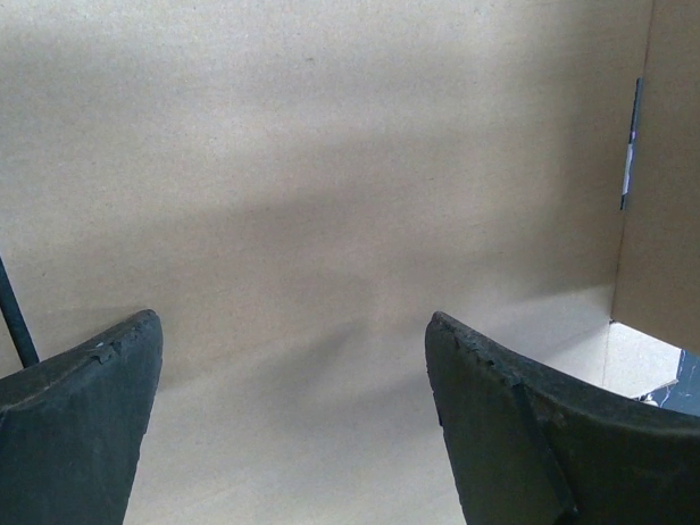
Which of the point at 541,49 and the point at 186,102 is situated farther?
the point at 541,49

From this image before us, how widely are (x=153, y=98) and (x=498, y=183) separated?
134 millimetres

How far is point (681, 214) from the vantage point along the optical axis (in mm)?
226

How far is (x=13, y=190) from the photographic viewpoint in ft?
0.380

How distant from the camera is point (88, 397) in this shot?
93 millimetres

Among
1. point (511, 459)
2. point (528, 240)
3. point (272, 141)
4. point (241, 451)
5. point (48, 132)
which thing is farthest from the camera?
point (528, 240)

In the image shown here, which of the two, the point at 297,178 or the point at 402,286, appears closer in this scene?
the point at 297,178

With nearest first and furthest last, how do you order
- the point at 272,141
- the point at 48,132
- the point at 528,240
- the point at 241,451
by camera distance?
the point at 48,132 → the point at 272,141 → the point at 241,451 → the point at 528,240

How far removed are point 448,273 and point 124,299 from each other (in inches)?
4.83

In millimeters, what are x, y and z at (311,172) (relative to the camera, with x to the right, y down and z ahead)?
(-13, -29, 158)

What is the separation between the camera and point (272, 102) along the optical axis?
144mm

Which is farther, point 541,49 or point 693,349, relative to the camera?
point 693,349

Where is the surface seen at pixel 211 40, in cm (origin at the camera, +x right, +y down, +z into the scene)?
(-3.8, -6.1, 13.1)

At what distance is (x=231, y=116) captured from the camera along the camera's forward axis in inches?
5.48

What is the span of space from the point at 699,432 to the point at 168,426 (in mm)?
146

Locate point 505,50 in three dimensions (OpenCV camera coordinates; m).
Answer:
(0.056, -0.077, 0.184)

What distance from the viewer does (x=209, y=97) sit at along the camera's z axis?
135mm

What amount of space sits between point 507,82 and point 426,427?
0.146 metres

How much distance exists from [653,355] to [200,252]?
28.0 cm

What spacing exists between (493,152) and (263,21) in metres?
0.102

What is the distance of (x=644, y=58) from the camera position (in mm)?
224

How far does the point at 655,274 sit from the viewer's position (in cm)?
24.3

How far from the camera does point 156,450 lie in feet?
0.516
